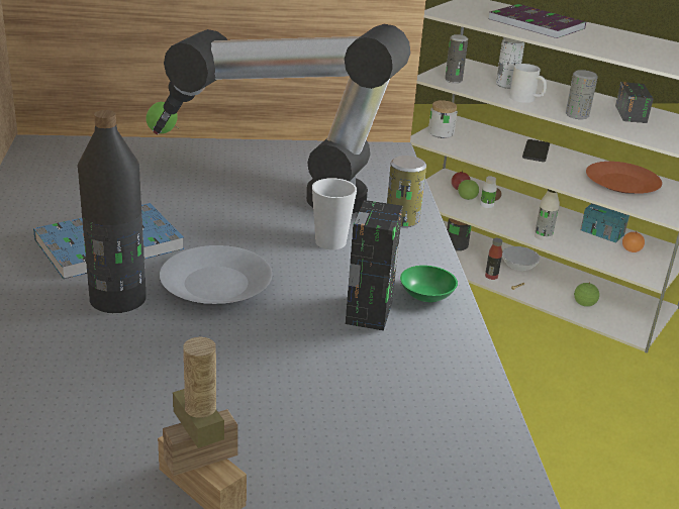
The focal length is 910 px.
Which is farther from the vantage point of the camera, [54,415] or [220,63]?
[220,63]

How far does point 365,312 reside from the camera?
4.603ft

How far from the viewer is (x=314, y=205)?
62.66 inches

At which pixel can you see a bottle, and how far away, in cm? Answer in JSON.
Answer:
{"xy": [112, 219], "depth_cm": 132.8}

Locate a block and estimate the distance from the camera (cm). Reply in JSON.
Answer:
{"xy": [194, 456], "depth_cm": 104.6}

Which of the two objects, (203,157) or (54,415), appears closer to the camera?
(54,415)

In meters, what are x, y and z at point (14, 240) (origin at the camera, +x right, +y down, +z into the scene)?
(-0.565, -0.024, 1.581)

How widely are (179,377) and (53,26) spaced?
0.991 metres

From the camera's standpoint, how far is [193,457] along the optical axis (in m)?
1.046

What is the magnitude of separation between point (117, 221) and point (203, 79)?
15.54 inches

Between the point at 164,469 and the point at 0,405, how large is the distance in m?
0.261

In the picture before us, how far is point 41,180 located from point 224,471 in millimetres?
948

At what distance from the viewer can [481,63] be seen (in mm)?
2895

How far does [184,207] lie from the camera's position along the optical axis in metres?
1.727

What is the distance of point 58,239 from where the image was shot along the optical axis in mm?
1546

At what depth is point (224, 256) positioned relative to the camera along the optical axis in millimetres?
1554

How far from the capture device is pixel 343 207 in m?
1.573

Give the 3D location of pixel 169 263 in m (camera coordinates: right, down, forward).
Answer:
(-0.282, 0.014, 1.508)

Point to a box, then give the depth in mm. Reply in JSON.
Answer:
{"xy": [373, 264], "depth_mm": 1358}

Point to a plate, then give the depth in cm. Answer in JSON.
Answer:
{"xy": [215, 274], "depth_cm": 151.9}
